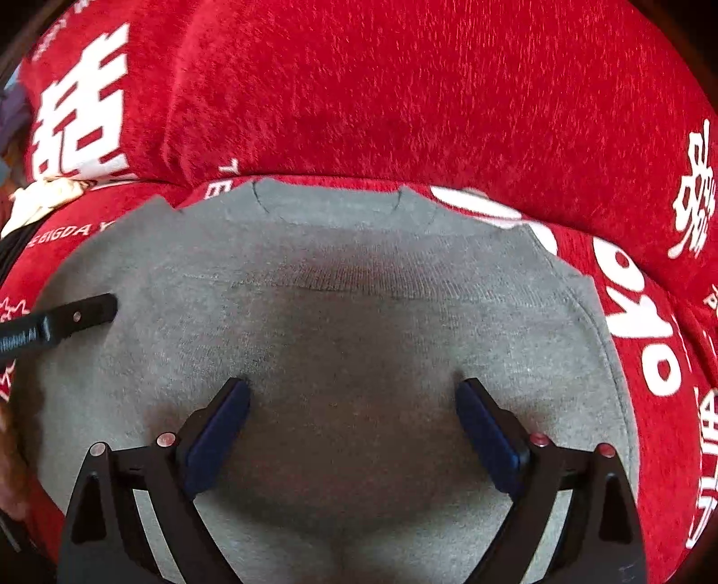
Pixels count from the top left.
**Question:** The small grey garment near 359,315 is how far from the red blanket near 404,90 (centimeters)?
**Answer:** 16.9 centimetres

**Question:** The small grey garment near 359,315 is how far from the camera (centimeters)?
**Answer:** 13.1 centimetres

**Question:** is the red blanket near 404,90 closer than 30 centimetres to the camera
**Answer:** yes

